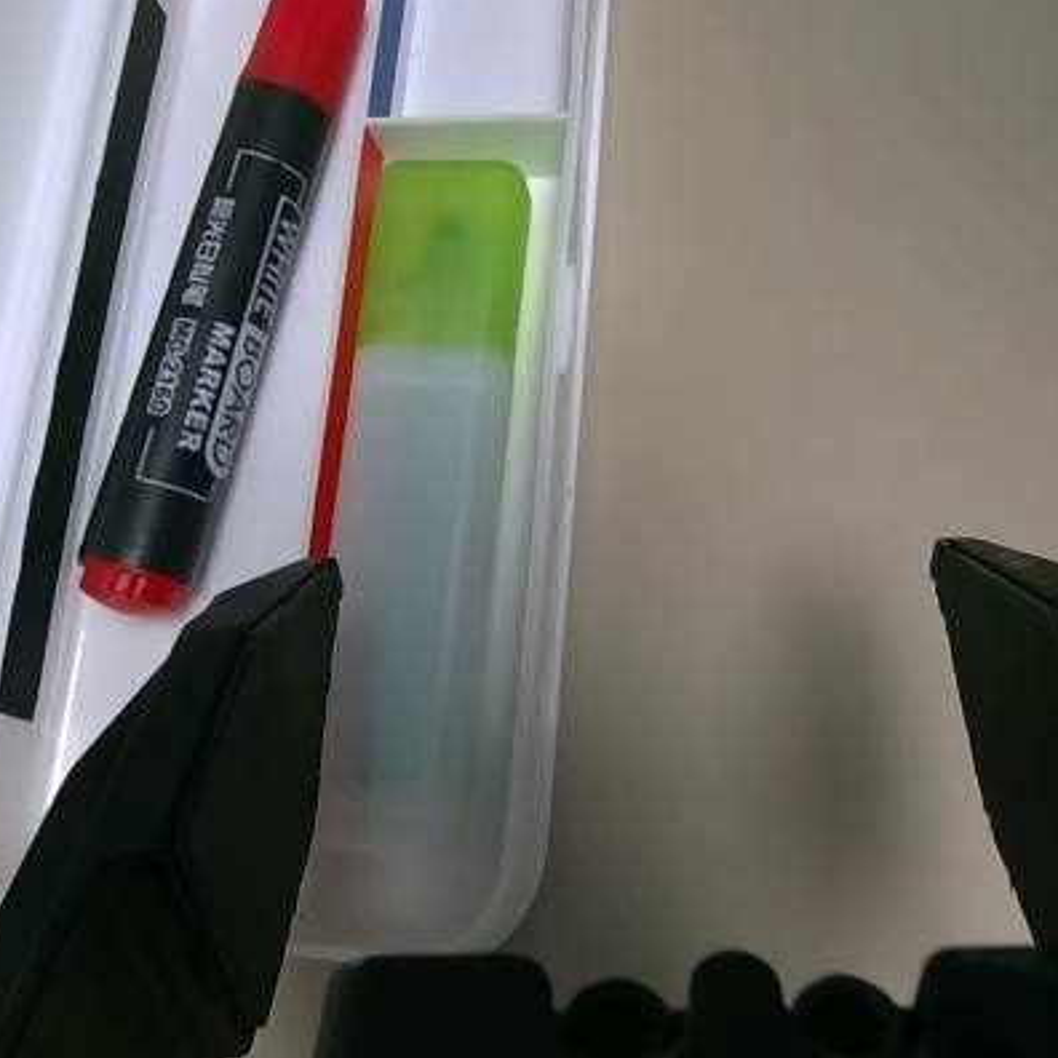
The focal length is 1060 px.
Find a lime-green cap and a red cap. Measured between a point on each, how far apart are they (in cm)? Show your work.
Lime-green cap: at (452, 223), depth ≈ 17.6 cm
Red cap: at (308, 36), depth ≈ 18.8 cm
Gap in the image plane ≈ 4.6 cm
Depth gap = 18.8 - 17.6 = 1.2 cm
Distance = √(gap in the image plane² + depth gap²) = √(4.6² + 1.2²) = 4.8 cm
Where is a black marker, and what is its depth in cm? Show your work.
Position in the image: (177, 444)
Edge pixels: (177, 265), (279, 299)
Apparent size = √((279 - 177)² + (299 - 265)²) = 108 px
Actual size ≈ 1.7 cm
Distance = focal length · actual size / apparent size = 1060 · 1.7 / 108 = 16.7 cm
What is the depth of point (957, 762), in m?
0.159
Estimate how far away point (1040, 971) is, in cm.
6.2
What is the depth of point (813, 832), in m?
0.158
